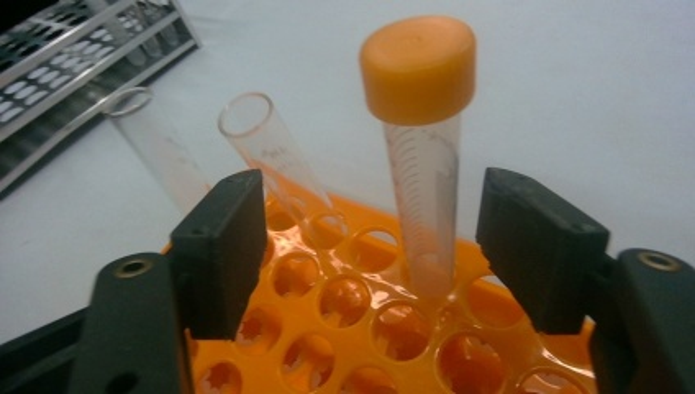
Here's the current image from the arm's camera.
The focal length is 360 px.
Operator: Need depth of the orange screw cap located at 420,74 from the camera. Use inches. Digits only.
Robot: 2.4
Operator: Where along the depth axis is the spot at 636,73, counting from the camera, in inches? Digits only.
Robot: 8.7
Operator: Compute the depth of the spot at 372,173 in camera coordinates. Use inches. Digits only.
Robot: 8.7
Operator: Determine whether the spot at 63,53 or the spot at 507,63 is closer to the camera.
Robot: spot at 507,63
Operator: Which is at less depth: the spot at 99,232 or the spot at 308,38?
Robot: spot at 99,232
